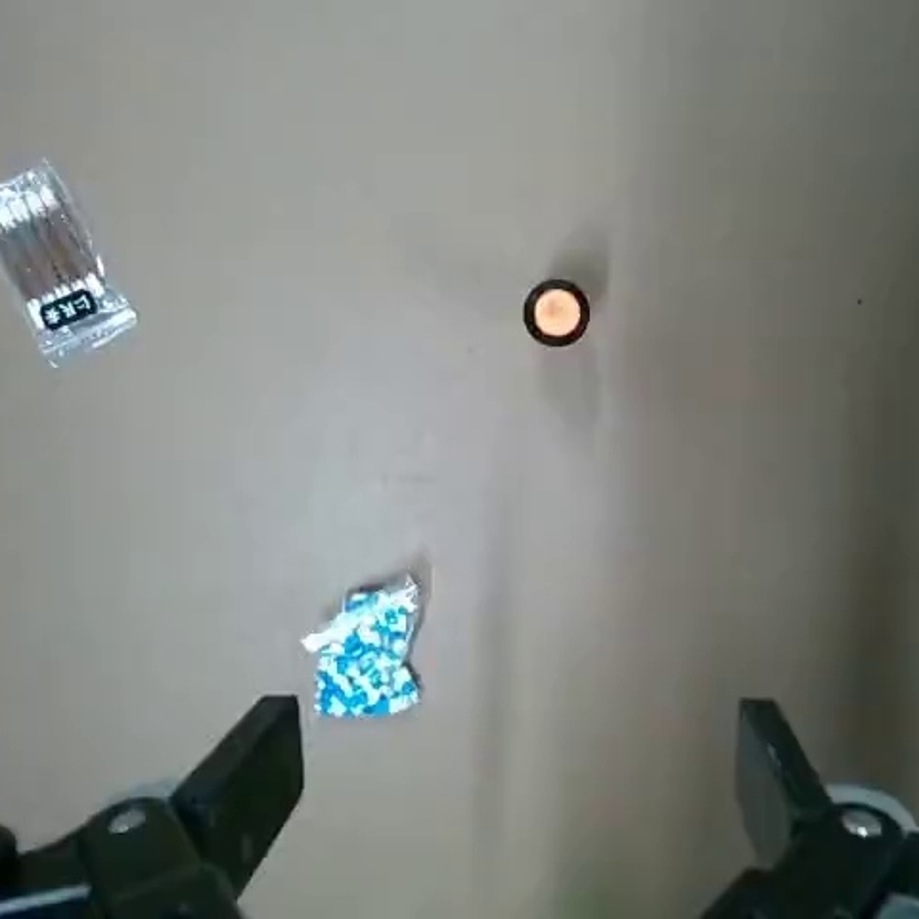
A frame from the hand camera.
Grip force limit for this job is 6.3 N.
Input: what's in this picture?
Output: A view past two black gripper fingers onto a plain greyish surface with a few small items spread out on it.
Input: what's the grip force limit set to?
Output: 6.3 N
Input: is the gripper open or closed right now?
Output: open
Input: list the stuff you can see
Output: blue-and-white packet, clear packet of sticks, round black-rimmed object with orange centre, two gripper fingers
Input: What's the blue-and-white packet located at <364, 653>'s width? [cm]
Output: 8.9 centimetres.
